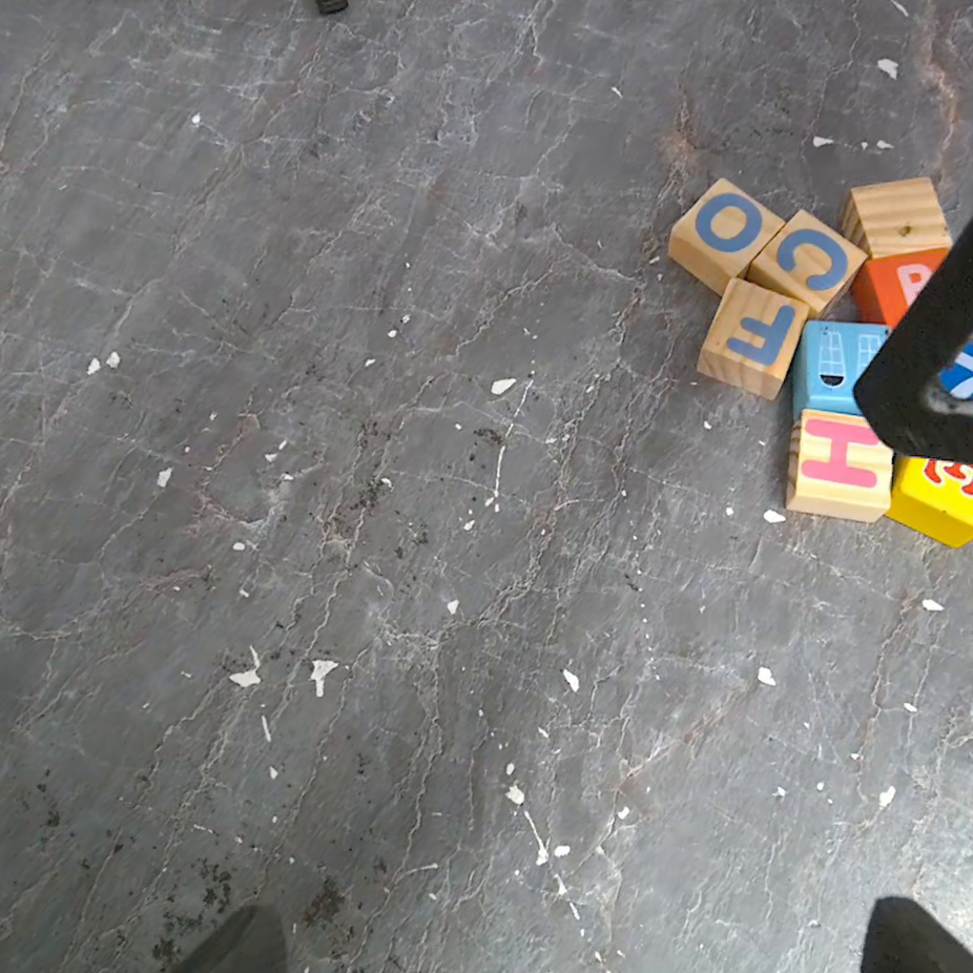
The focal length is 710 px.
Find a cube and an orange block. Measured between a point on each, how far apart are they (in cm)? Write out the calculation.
Cube: at (803, 264), depth ≈ 25.1 cm
Orange block: at (887, 286), depth ≈ 24.7 cm
Difference across the image ≈ 2.9 cm
Depth difference = 25.1 - 24.7 = 0.4 cm
Distance = sqrt(difference across the image^2 + depth difference^2) = sqrt(2.9^2 + 0.4^2) = 2.9 cm
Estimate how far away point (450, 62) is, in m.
0.299
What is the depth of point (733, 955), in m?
0.203
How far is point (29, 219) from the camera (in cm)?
28.0
